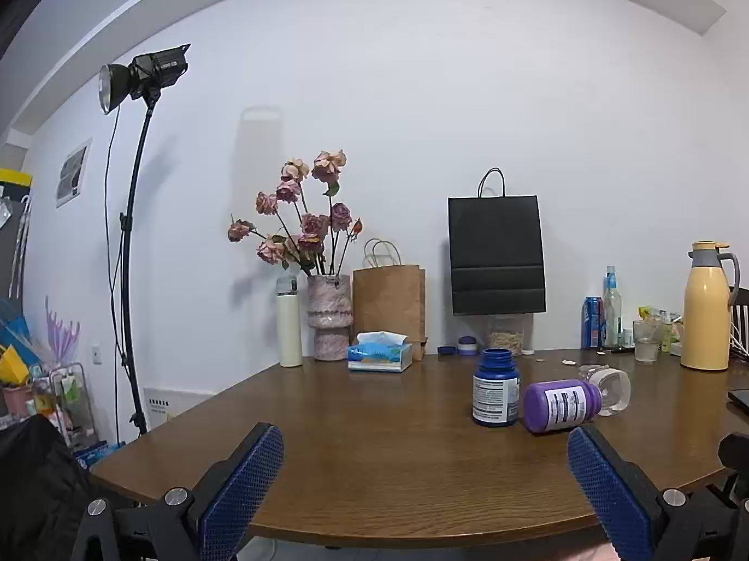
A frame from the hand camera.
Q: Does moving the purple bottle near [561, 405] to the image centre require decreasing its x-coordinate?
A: yes
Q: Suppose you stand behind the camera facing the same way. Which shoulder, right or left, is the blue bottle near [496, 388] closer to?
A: right
